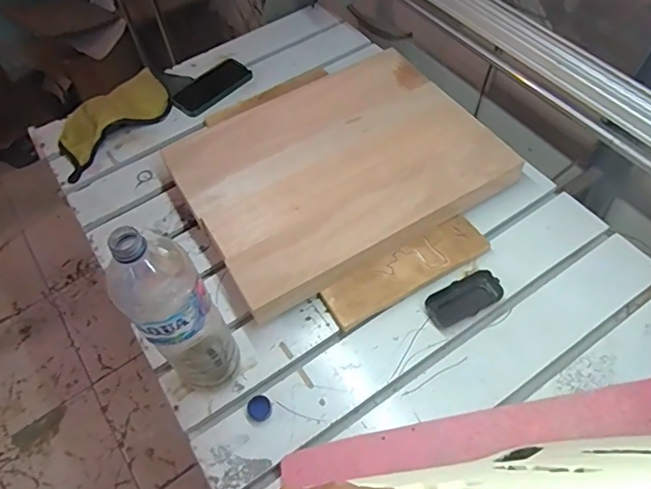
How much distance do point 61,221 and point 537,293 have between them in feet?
5.520

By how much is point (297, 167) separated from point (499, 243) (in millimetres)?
339

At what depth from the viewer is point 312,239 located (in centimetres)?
74.4

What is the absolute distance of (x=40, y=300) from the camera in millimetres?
1705

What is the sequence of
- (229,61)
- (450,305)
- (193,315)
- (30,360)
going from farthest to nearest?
(30,360), (229,61), (450,305), (193,315)

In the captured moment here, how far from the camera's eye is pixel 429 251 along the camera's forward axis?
77.7cm

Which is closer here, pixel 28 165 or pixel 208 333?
pixel 208 333

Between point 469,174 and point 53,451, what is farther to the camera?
point 53,451

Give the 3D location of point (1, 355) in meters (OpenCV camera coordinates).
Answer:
(-1.013, 0.348, 1.600)

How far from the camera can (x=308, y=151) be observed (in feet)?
2.755

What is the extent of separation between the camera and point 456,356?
70.4cm

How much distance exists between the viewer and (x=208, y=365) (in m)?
0.632

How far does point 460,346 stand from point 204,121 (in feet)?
2.047

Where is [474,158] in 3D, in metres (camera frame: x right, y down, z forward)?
(0.232, -0.135, 0.799)

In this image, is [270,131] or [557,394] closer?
[557,394]

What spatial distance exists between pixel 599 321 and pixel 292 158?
0.518 meters

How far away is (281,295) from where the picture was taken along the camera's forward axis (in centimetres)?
70.5

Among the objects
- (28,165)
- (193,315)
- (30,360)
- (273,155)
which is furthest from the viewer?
(28,165)

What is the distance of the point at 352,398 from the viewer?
0.682 meters

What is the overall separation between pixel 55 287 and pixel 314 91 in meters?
1.261

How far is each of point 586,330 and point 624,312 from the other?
0.232ft

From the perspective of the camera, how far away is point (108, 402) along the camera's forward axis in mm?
1494

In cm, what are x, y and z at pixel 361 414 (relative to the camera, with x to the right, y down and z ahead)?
(4.7, 22.2, 66.9)
